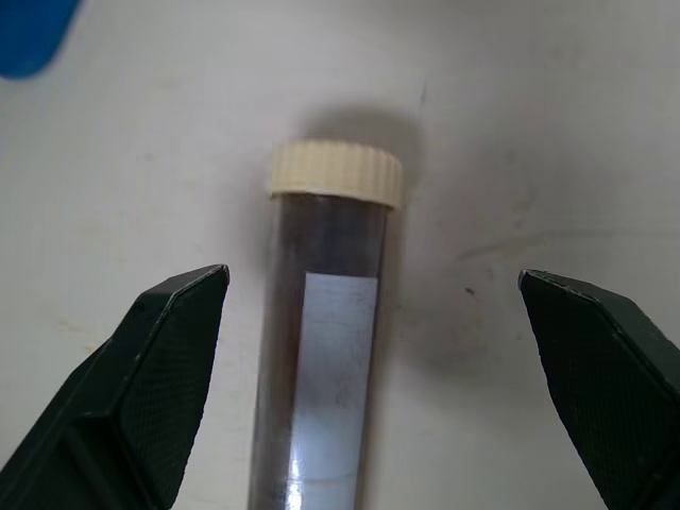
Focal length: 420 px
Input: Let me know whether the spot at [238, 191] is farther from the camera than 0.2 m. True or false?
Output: false
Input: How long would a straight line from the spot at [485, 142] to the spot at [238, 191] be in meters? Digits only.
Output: 0.074
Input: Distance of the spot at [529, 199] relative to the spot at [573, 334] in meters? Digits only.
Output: 0.049
